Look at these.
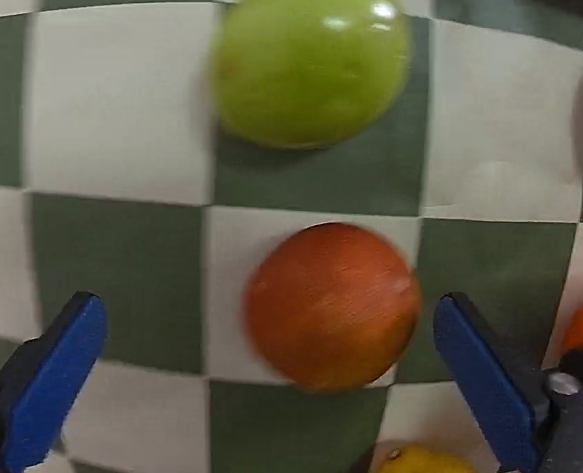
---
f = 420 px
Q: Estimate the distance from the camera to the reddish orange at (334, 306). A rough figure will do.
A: 0.13 meters.
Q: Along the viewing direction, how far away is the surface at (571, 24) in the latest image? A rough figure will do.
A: 0.14 meters.
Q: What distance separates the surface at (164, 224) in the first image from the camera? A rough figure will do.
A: 0.16 meters.
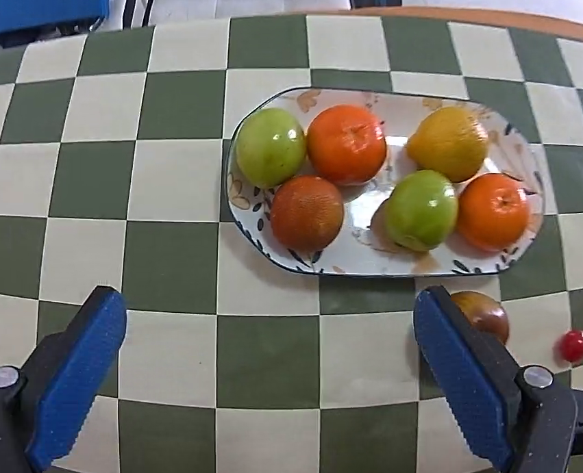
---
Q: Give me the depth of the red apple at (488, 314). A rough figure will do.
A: 0.28 meters.
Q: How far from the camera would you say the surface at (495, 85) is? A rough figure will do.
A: 0.39 meters.
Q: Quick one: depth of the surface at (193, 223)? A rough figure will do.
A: 0.34 meters.
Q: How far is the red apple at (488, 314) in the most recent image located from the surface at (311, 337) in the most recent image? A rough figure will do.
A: 0.14 meters.
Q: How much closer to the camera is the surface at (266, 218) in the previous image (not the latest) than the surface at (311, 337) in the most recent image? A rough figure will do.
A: 0.17 meters.
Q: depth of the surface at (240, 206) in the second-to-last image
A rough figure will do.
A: 0.16 meters.
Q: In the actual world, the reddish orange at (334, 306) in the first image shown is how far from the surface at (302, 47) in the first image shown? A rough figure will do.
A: 0.08 meters.
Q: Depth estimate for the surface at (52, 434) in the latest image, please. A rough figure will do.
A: 0.07 meters.
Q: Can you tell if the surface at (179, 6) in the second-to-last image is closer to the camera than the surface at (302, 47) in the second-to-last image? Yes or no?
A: No.
